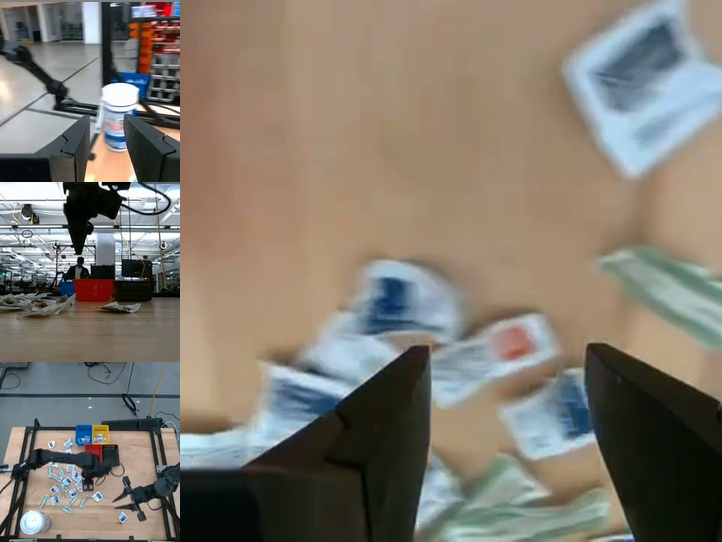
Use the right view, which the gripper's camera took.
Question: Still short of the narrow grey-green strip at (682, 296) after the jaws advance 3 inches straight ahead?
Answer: yes

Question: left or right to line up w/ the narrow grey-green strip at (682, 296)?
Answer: right

